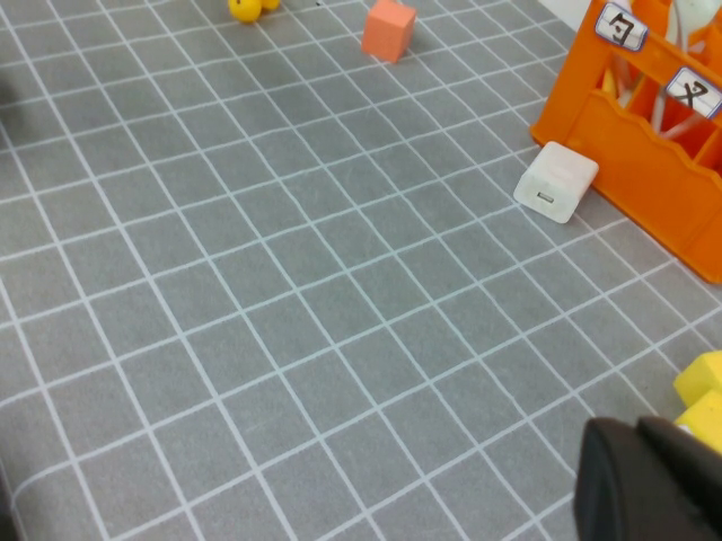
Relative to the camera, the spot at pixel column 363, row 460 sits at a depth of 38.9 cm.
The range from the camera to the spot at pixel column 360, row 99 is 59.1 cm.
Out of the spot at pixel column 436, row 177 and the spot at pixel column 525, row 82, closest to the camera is the spot at pixel column 436, row 177.
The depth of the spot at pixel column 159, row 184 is 49.4 cm.
